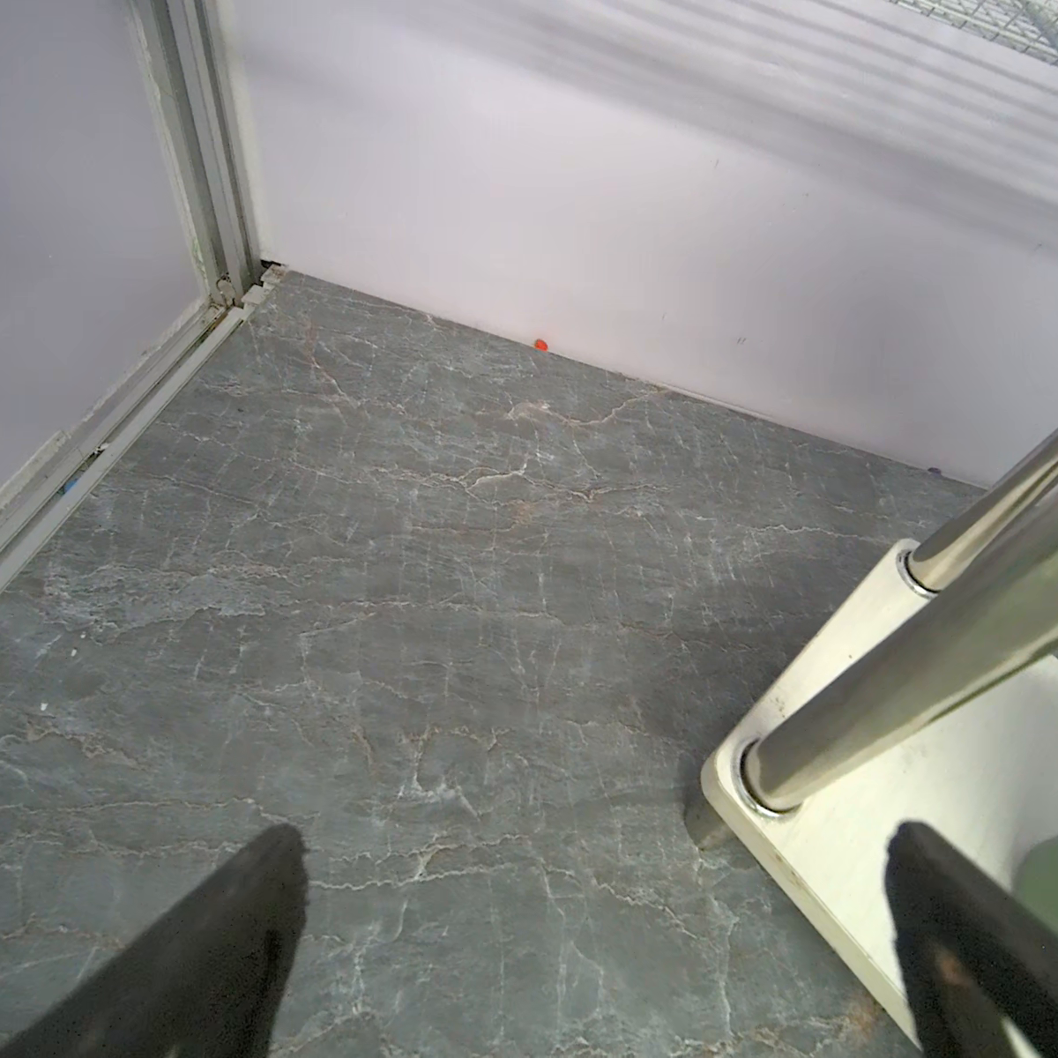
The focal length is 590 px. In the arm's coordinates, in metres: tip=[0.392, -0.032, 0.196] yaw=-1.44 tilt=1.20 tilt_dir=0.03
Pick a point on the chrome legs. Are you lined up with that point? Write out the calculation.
Chrome legs: pixel (1012, 646)
Spot straight below the gripper: (466, 983)
Offset right in the picture ≈ 0.101 m
Offset up in the picture ≈ 0.045 m
Picture right, in the arm's axes = (cos(yaw), sin(yaw)) = (cos(-1.44), sin(-1.44)) = (0.130, -0.991)
Picture up, in the arm's axes = (-sin(yaw), cos(yaw)) = (0.991, 0.130)
Move = offset right * picture right + offset up * picture up = 0.101 * (0.130, -0.991) + 0.045 * (0.991, 0.130) = (0.058, -0.094) m
New position = tip + move = (0.392, -0.032) + (0.058, -0.094) = (0.450, -0.126) m
Length of the move = sqrt(0.058^2 + (-0.094)^2) = 0.110 m
Lined up (within 0.02 m)? 0.110 >= 0.02, so no
